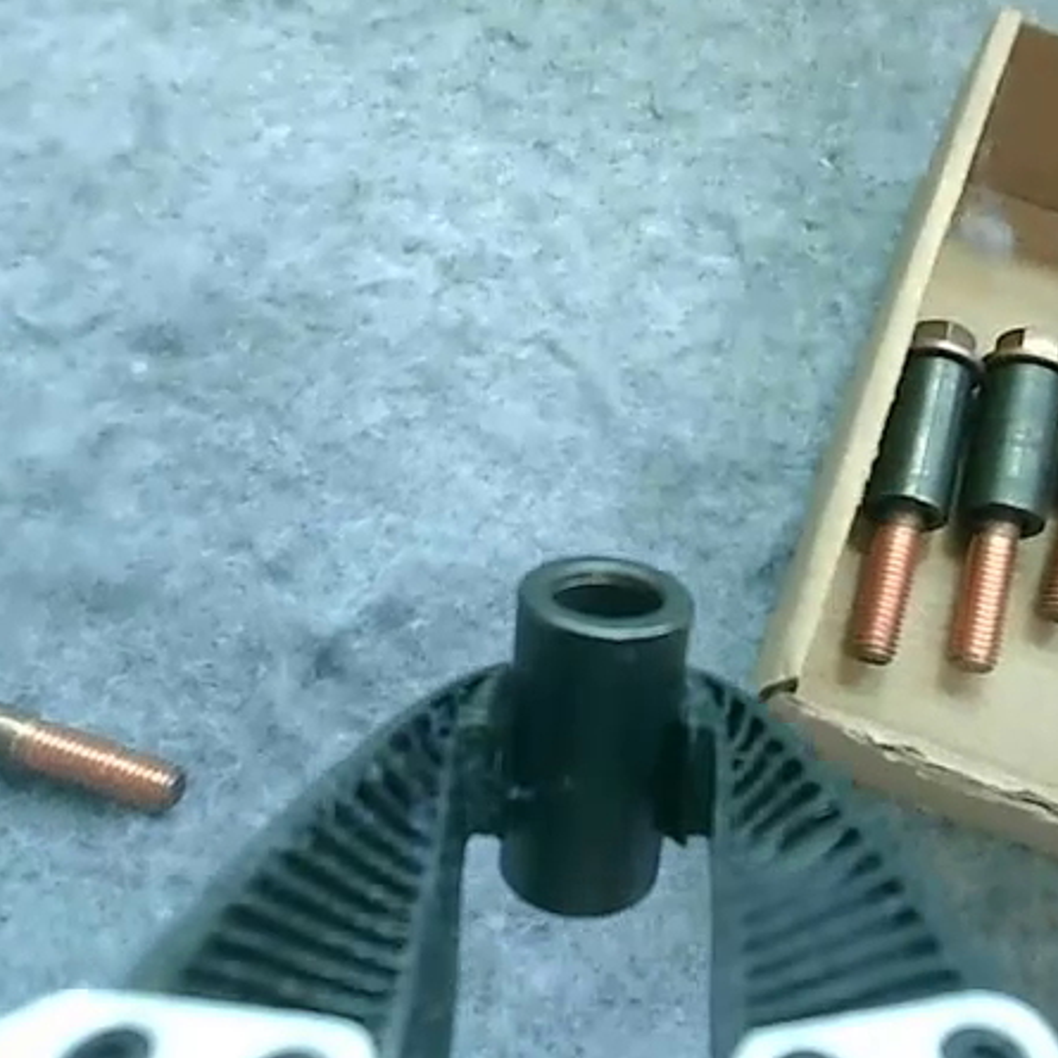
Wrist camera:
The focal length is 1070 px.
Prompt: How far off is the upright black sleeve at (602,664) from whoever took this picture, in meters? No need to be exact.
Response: 0.11 m.

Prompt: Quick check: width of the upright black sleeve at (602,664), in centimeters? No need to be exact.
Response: 2 cm.

